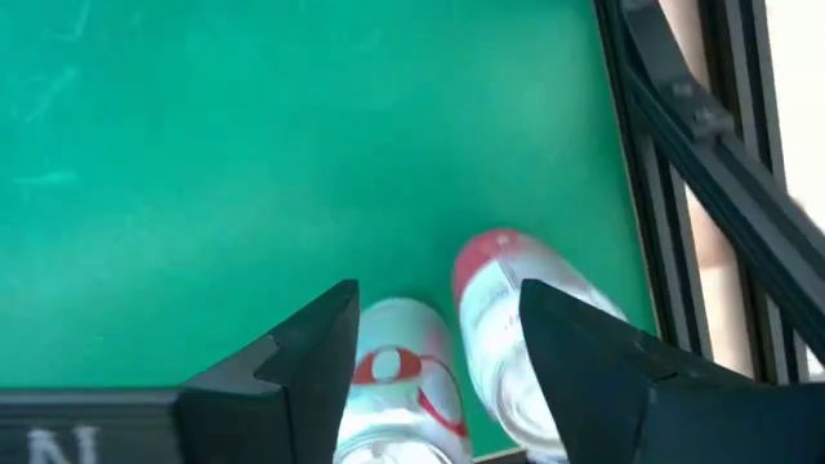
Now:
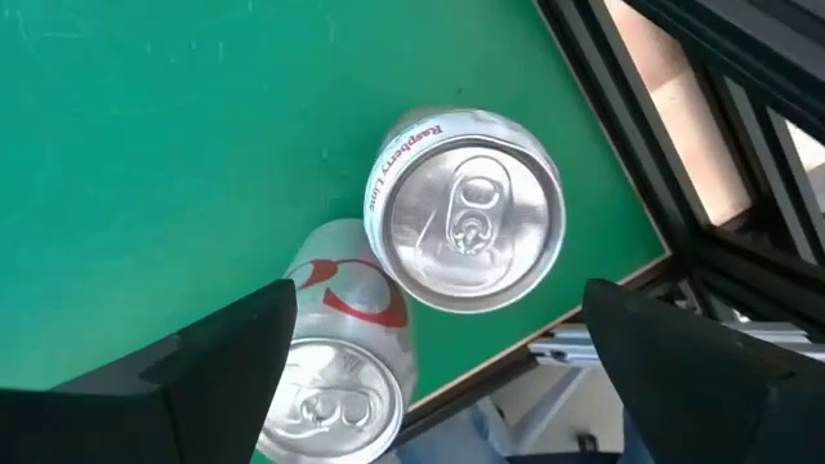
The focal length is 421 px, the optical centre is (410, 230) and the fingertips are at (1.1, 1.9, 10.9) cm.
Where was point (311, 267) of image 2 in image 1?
[397, 356]
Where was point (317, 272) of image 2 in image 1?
[404, 365]
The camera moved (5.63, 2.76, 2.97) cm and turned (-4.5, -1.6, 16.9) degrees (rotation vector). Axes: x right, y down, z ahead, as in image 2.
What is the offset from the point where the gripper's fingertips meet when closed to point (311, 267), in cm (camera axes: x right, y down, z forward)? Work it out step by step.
In image 1: (397, 356)
Lens distortion: small
Without the rotation = (397, 356) rotated by (4.5, 1.6, -16.9) degrees = (440, 318)
Shift in x = 440 - 311 = 129 px
Pixels from centre = 440 - 410 = 30 px
Depth = (focal length * move right - pixels from centre * move ahead) / shift = (421 * 5.63 - 30 * 2.97) / 129 = (2370.23 - 89.1) / 129 = 2281.13 / 129 = 17.7 cm
Right of the camera = (x - centre x) * depth / focal length = (311 - 410) * 17.7 / 421 = -4.2 cm
Down from the camera = (y - centre y) * depth / focal length = (267 - 230) * 17.7 / 421 = 1.6 cm
From the fingertips = (right, down, depth) - fingertips = (-4.2, 1.6, 17.7) - (1.1, 1.9, 10.9) = (-5.3, -0.3, 6.8) cm
Is that point where the fingertips would close? no
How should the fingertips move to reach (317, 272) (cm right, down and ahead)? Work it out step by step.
In image 1: (404, 365)
Lens distortion: small
Without the rotation = (404, 365) rotated by (4.5, 1.6, -16.9) degrees = (450, 324)
Shift in x = 450 - 317 = 133 px
Pixels from centre = 450 - 410 = 40 px
Depth = (focal length * move right - pixels from centre * move ahead) / shift = (421 * 5.63 - 40 * 2.97) / 133 = (2370.23 - 118.8) / 133 = 2251.43 / 133 = 16.9 cm
Right of the camera = (x - centre x) * depth / focal length = (317 - 410) * 16.9 / 421 = -3.7 cm
Down from the camera = (y - centre y) * depth / focal length = (272 - 230) * 16.9 / 421 = 1.7 cm
From the fingertips = (right, down, depth) - fingertips = (-3.7, 1.7, 16.9) - (1.1, 1.9, 10.9) = (-4.8, -0.2, 6.0) cm
Is that point where the fingertips would close? no
